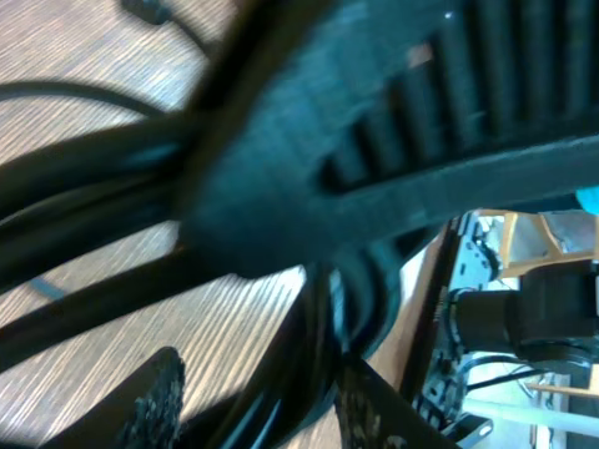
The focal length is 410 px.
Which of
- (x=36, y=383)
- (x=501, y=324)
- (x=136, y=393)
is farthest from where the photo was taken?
(x=501, y=324)

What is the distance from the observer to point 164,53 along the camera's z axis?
0.307 m

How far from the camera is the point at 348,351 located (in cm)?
9.5

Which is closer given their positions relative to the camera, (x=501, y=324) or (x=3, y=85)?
(x=3, y=85)

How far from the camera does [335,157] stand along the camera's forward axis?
0.145 feet

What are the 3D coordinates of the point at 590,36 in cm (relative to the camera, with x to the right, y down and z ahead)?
(3.3, -2.1, 4.8)

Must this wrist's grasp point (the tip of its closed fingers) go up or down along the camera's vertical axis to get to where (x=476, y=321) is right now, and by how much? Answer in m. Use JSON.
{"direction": "down", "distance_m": 0.062}

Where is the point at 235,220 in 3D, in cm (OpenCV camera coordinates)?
(-0.7, 0.0, 4.4)

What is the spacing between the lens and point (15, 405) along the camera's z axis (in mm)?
209

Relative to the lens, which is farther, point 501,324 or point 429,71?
point 501,324

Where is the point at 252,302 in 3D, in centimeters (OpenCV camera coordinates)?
(-3.8, 6.2, 32.0)

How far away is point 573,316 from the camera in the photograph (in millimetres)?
338

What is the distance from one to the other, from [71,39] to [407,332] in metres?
0.401

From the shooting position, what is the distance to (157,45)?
0.305 metres

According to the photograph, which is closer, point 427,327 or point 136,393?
point 136,393

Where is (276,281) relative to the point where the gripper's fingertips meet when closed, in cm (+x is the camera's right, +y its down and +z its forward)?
(-1.1, 1.3, 24.3)

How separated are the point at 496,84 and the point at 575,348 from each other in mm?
376

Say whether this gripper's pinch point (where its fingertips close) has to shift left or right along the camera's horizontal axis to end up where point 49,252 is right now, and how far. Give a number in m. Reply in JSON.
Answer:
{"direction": "left", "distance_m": 0.020}

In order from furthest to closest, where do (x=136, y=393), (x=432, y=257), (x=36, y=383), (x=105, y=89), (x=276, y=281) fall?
(x=432, y=257), (x=276, y=281), (x=105, y=89), (x=36, y=383), (x=136, y=393)

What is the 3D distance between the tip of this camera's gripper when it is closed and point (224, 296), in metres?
0.216

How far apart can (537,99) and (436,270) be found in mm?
459

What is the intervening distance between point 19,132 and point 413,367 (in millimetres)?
397

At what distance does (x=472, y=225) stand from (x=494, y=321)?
146mm

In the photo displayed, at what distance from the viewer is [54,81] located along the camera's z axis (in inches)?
9.90

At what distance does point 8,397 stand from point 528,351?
1.307ft

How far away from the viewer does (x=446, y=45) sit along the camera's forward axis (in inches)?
1.66

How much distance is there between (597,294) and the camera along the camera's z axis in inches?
13.09
